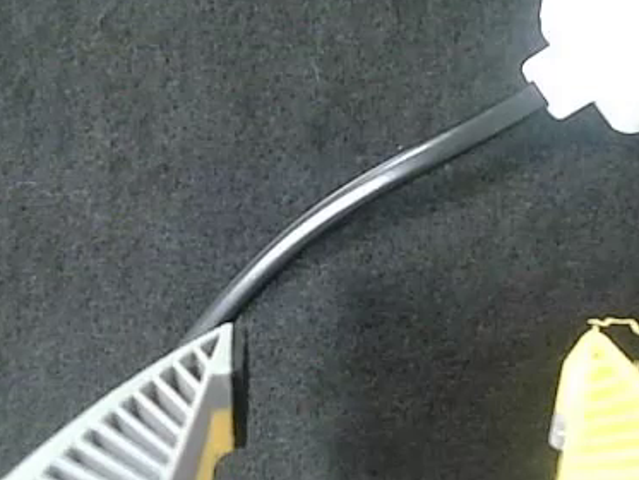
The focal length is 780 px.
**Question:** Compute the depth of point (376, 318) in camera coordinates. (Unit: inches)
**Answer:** 5.7 inches

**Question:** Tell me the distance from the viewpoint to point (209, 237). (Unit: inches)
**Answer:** 6.1 inches

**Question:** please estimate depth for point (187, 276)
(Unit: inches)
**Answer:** 6.0 inches

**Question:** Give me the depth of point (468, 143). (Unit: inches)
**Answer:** 5.5 inches

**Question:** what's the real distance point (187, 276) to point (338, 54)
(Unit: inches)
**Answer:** 2.1 inches

